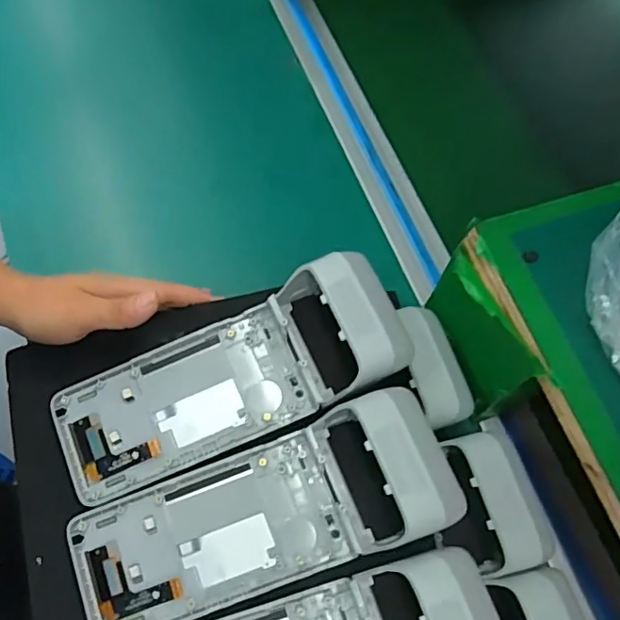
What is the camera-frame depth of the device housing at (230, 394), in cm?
34.2
